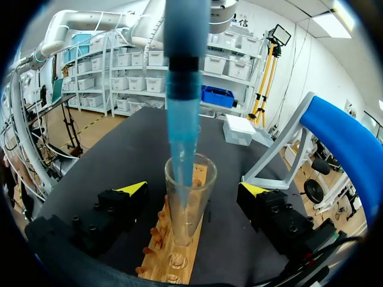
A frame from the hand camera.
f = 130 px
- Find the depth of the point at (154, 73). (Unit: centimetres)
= 200.7
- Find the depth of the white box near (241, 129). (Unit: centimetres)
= 43.5
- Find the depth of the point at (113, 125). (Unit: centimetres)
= 183.8
